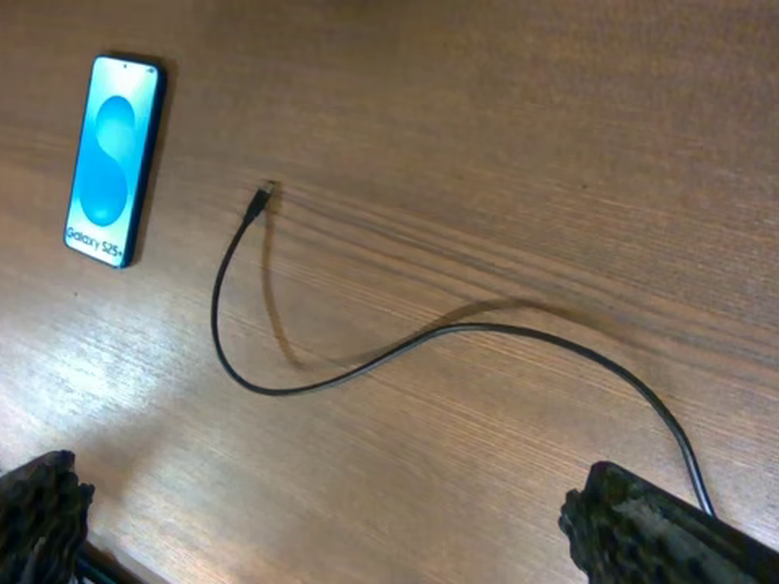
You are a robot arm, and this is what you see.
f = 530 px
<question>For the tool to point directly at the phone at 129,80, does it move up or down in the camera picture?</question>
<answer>up</answer>
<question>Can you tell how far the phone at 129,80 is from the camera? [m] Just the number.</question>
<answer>0.407</answer>
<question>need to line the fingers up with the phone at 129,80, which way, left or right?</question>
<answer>left</answer>
